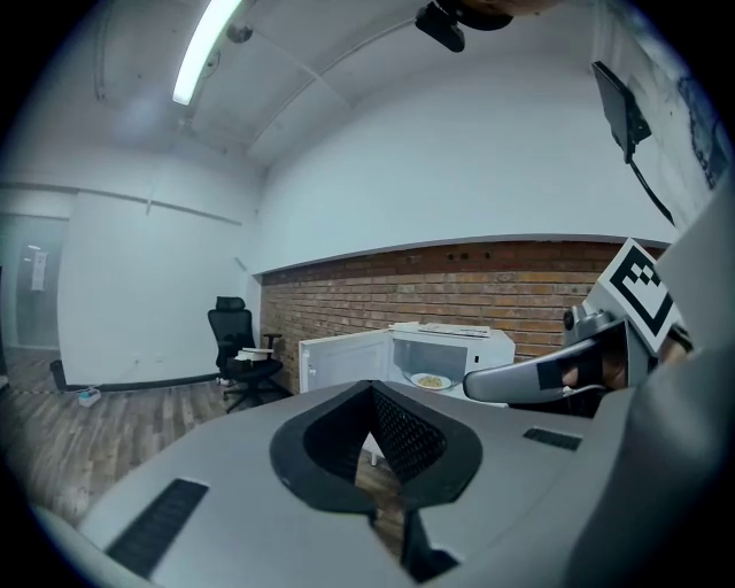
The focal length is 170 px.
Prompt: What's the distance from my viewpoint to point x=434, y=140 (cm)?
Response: 80.2 centimetres or so.

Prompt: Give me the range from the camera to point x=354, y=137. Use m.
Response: About 1.181 metres from the camera.

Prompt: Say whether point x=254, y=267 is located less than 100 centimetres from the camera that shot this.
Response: Nope.

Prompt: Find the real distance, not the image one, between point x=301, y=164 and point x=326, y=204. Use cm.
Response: Best guess: 91.1 centimetres.

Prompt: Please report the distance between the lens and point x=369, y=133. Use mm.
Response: Its depth is about 1092 millimetres.

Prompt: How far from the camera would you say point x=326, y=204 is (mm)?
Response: Around 1290 millimetres.

